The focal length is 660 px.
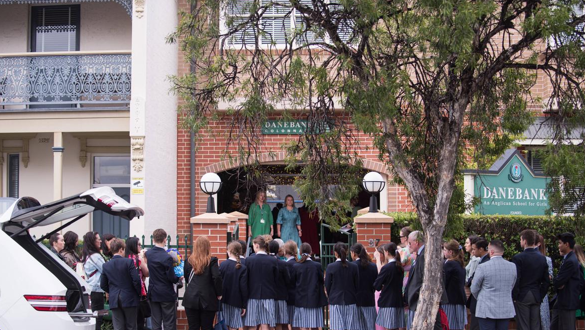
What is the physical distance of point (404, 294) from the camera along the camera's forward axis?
900 cm

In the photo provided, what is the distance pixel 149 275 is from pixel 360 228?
3.59 meters

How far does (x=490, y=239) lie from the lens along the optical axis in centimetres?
1109

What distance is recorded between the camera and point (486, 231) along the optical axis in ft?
36.7

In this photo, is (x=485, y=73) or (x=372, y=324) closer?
(x=485, y=73)

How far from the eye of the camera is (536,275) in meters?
9.04

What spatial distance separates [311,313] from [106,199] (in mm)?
3733

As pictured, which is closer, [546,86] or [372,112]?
[372,112]

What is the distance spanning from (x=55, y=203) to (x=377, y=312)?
16.7 feet

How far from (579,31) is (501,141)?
1.76m

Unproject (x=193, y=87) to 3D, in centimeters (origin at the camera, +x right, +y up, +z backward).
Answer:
(-130, 102, -862)

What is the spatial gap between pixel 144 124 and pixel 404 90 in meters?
7.20

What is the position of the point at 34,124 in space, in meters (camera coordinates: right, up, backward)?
(-5.74, 0.90, -14.56)

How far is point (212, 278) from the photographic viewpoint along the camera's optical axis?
8733 millimetres

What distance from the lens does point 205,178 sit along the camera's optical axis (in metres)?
11.8

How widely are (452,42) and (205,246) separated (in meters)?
4.19

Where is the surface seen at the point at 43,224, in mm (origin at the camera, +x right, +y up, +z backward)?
(-2789, -663, -7347)

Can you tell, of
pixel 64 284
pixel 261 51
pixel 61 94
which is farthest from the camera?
pixel 61 94

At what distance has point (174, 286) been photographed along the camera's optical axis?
9421 millimetres

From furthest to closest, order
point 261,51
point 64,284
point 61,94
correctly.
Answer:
1. point 61,94
2. point 261,51
3. point 64,284

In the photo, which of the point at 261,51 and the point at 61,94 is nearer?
the point at 261,51

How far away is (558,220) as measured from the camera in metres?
10.6

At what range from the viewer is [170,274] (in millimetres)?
8689
